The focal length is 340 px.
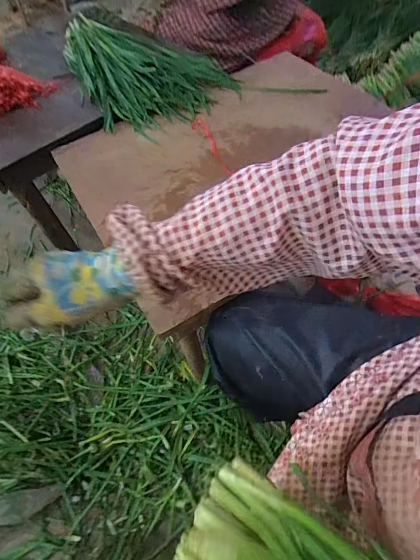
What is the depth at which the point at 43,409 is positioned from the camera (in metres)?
0.72

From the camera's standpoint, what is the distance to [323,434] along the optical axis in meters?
0.36

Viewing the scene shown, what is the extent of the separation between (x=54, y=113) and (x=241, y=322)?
0.59 metres

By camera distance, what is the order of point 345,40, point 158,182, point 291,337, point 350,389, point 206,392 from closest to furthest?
point 350,389 → point 291,337 → point 158,182 → point 206,392 → point 345,40

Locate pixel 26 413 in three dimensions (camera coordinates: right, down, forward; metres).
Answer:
(-0.375, 0.273, 0.700)

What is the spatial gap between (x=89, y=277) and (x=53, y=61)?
0.78m

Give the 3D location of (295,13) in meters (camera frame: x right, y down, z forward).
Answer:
(0.232, -0.730, 0.936)

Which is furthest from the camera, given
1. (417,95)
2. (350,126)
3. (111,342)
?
(417,95)

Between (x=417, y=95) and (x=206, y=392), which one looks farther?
(x=417, y=95)

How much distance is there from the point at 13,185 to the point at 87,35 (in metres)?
0.38

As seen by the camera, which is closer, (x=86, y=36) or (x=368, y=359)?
(x=368, y=359)

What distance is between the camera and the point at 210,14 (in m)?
0.84

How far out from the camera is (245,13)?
0.86 meters

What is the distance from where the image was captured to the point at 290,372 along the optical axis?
0.42m

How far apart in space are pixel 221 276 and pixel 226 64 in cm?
90.4

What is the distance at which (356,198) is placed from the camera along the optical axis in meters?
0.22

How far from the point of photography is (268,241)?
10.75 inches

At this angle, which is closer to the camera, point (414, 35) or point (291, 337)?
point (291, 337)

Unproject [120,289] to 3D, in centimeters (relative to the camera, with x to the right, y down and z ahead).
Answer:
(-7.8, 0.9, 29.9)

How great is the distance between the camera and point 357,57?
108.6cm

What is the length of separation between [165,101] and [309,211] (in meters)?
0.53

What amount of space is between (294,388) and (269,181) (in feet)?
0.88

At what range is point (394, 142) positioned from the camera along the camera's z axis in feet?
0.68
